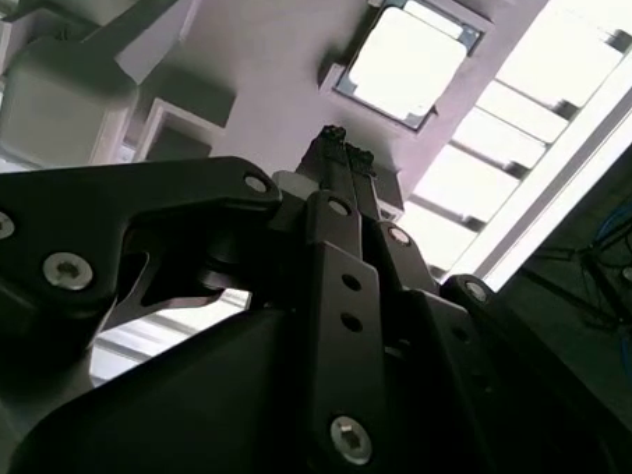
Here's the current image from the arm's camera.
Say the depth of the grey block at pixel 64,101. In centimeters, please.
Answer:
About 12.9 centimeters.
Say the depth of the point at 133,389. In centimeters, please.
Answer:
About 6.5 centimeters.
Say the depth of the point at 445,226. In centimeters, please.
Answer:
About 32.8 centimeters.
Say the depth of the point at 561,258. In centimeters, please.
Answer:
About 132.5 centimeters.
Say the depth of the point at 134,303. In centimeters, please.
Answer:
About 9.7 centimeters.
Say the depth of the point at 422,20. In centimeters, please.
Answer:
About 23.9 centimeters.
